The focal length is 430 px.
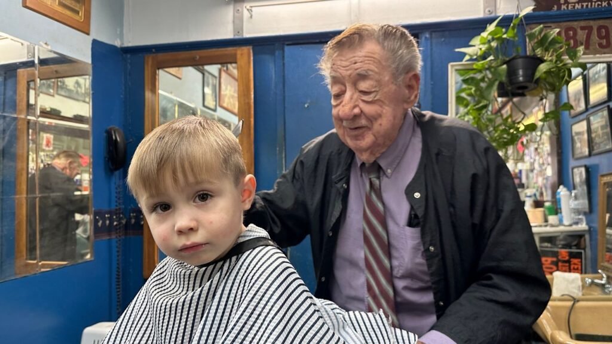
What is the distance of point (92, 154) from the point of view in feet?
9.68

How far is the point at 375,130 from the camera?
1.36 meters

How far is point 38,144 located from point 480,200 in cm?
236

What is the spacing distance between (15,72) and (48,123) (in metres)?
0.34

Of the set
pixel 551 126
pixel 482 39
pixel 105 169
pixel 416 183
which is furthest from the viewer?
pixel 105 169

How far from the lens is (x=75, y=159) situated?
2.75m

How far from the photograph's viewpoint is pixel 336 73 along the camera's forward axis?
4.50 feet

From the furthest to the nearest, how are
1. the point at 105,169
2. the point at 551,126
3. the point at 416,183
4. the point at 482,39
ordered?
the point at 105,169 > the point at 551,126 > the point at 482,39 > the point at 416,183

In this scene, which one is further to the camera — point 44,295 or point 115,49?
point 115,49

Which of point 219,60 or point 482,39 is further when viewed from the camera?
point 219,60

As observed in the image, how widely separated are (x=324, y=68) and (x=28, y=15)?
1.93 metres

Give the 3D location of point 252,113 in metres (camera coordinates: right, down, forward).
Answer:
(-0.38, -0.42, 3.07)

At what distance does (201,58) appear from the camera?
10.5ft

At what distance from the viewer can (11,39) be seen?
7.48ft

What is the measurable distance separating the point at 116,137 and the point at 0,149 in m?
0.87

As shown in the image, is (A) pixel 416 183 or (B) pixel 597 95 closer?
(A) pixel 416 183

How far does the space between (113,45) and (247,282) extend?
2794 mm

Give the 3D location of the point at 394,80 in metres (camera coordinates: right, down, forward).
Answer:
(0.27, -0.28, 1.35)

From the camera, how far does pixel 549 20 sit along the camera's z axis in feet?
8.77

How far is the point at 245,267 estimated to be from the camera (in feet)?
3.39

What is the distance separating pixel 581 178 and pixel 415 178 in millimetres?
1789

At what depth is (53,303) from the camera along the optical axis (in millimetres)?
2547

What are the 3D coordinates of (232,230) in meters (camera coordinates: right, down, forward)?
(-0.17, 0.13, 1.01)
